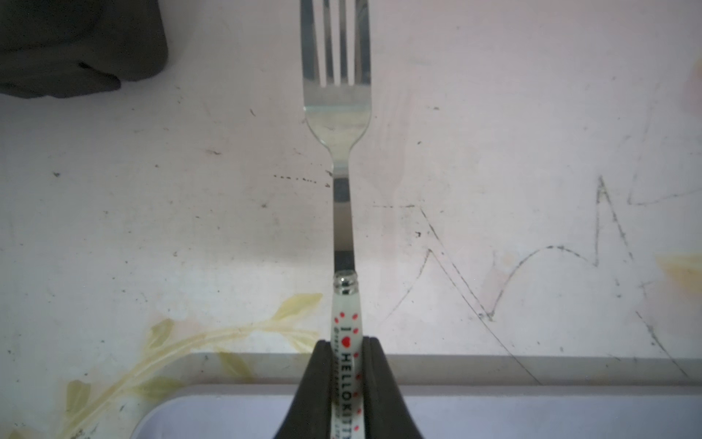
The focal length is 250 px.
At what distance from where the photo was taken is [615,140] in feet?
0.467

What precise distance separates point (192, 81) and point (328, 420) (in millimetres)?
148

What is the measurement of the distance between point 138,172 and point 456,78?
17.3 centimetres

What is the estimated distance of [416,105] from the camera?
0.132 meters

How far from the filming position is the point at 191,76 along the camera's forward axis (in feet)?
0.403

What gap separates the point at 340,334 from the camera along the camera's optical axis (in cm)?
8.5

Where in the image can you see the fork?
(343, 228)

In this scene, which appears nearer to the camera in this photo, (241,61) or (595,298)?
(241,61)

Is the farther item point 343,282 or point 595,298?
point 595,298

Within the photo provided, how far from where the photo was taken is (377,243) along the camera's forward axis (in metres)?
0.139

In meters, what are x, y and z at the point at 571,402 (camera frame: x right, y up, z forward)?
(0.141, -0.110, 0.154)

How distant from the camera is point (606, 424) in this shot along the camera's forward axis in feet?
0.518

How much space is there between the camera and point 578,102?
0.454ft

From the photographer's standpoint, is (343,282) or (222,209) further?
(222,209)

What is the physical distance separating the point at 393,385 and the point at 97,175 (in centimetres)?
16.3

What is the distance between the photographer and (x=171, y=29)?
0.120 metres

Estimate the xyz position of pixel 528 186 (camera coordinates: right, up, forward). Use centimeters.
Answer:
(10.5, 1.5, 14.1)
